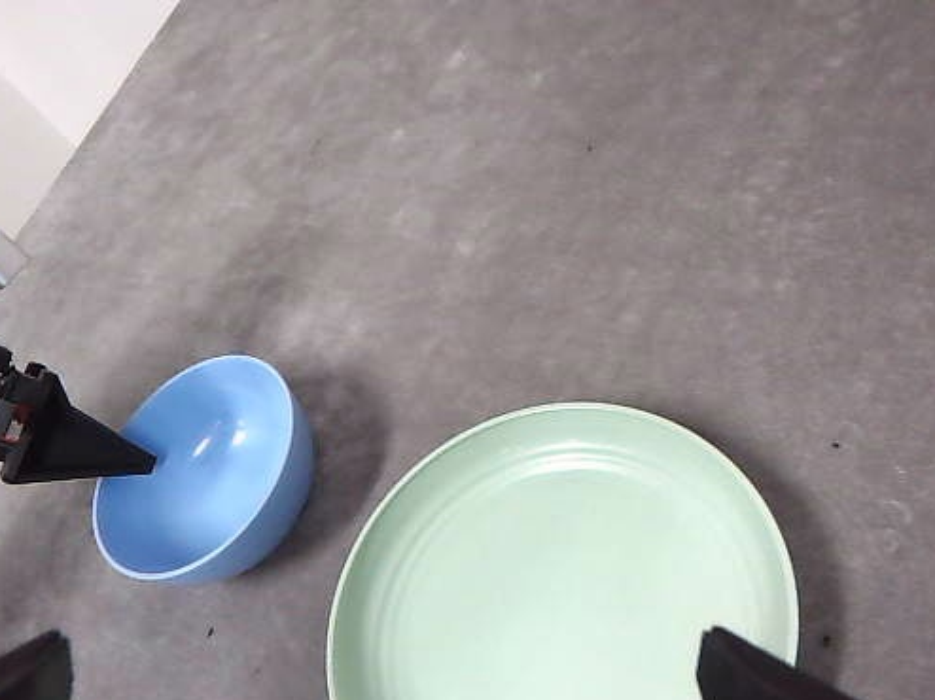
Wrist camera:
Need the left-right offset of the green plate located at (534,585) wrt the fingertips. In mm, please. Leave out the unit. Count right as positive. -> +67
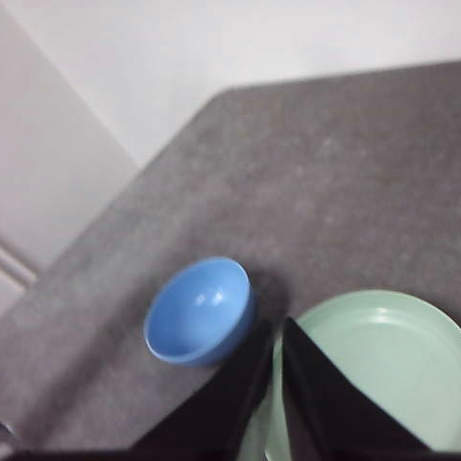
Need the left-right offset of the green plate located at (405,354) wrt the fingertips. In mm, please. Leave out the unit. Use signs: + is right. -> +122
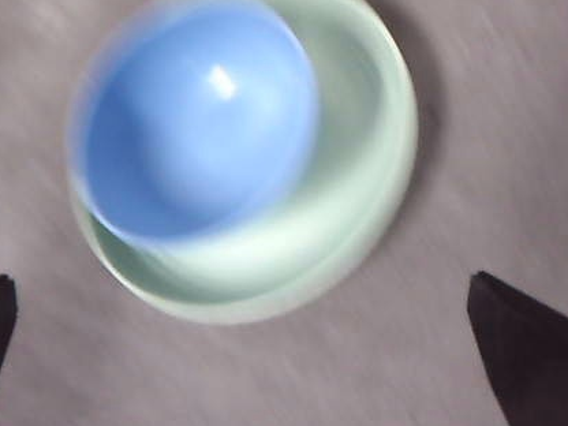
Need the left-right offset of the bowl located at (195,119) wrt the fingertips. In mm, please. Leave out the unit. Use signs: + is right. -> -28
